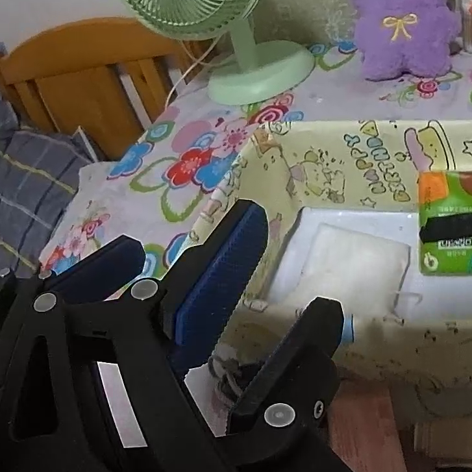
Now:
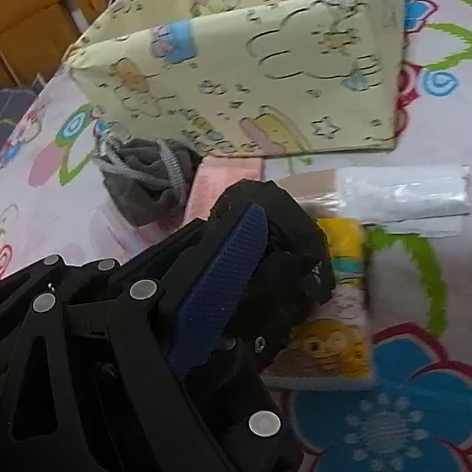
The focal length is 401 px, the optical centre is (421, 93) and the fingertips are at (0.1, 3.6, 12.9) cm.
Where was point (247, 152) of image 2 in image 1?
[376, 382]
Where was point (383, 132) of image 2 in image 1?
out of view
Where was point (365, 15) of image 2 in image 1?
out of view
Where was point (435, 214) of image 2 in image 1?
out of view
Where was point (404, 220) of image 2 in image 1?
out of view
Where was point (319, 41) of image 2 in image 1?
out of view
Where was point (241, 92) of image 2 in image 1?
[391, 363]
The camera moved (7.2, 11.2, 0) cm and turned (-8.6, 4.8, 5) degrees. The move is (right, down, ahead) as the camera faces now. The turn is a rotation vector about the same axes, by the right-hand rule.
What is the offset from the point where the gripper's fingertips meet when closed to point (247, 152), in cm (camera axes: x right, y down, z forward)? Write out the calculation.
Same point in image 1: (376, 382)
Lens distortion: too large to triangulate
Depth by eye ≈ 21.9 cm
Right of the camera ≈ -10.3 cm
Down from the camera ≈ 3.5 cm
From the fingertips = (right, down, depth) − fingertips = (-10.3, 3.5, 21.9) − (0.1, 3.6, 12.9) = (-10.4, -0.1, 9.0) cm
If I closed now, would that point be between the fingertips? no
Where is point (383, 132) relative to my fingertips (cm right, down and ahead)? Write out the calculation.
Same point in image 1: out of view, so can't triangulate
Depth by eye ≈ 21.0 cm
Right of the camera = (x − centre x) × depth / focal length = (383 − 421) × 21.0 / 401 = -2.0 cm
Down from the camera = (y − centre y) × depth / focal length = (132 − 93) × 21.0 / 401 = 2.0 cm
From the fingertips = (right, down, depth) − fingertips = (-2.0, 2.0, 21.0) − (0.1, 3.6, 12.9) = (-2.1, -1.6, 8.1) cm
If I closed now, would that point be between the fingertips? no
